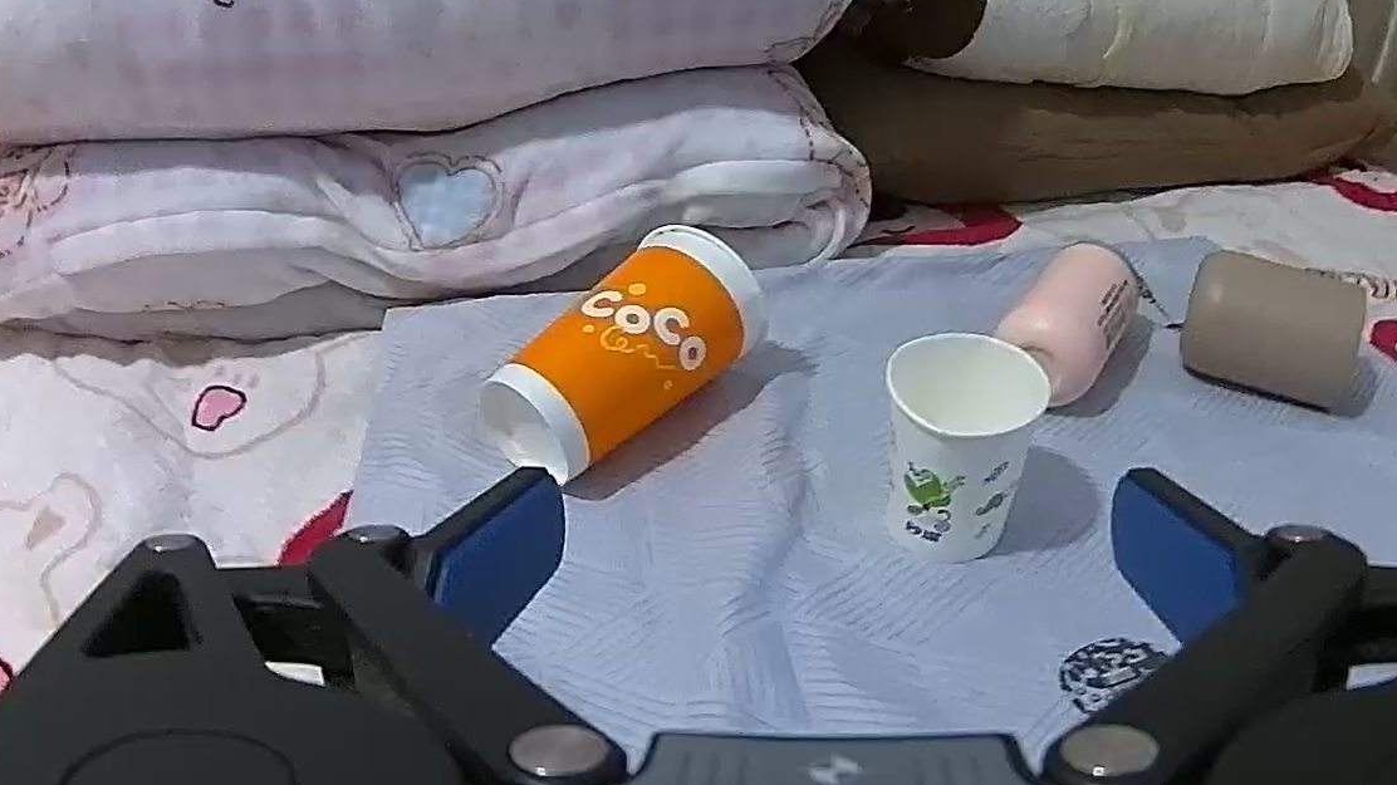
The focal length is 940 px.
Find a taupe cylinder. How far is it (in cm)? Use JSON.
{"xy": [1266, 327], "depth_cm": 49.1}
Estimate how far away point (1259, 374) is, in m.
0.501
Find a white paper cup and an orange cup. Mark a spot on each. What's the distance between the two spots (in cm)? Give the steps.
White paper cup: at (966, 400), depth ≈ 40.1 cm
Orange cup: at (674, 315), depth ≈ 44.1 cm
Offset across the image ≈ 13.7 cm
Depth offset = 44.1 − 40.1 = 4.0 cm
Distance = √(offset across the image² + depth offset²) = √(13.7² + 4.0²) = 14.3 cm
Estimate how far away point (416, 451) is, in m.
0.421
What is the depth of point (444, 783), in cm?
5.4
